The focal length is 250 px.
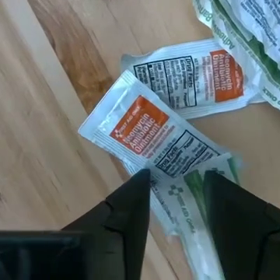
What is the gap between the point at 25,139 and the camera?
10.0cm

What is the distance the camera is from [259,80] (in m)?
0.105

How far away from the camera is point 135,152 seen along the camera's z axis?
0.341 feet

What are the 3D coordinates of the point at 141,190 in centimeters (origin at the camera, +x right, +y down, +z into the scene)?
(0.0, 1.7, 8.5)

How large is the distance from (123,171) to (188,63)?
2.05 inches

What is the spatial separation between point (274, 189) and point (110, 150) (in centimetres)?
8.1

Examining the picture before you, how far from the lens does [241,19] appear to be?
99 mm

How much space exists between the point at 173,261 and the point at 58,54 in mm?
102

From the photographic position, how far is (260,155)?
11.4 cm

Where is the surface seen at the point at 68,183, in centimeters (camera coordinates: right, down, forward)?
(-2.9, 1.8, 10.5)

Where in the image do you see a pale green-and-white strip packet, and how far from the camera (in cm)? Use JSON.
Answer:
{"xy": [190, 210], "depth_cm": 11.0}

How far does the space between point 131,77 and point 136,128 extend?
2.0cm

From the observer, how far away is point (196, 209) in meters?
0.110

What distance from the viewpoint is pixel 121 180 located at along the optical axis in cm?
10.7

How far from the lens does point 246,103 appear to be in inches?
4.26
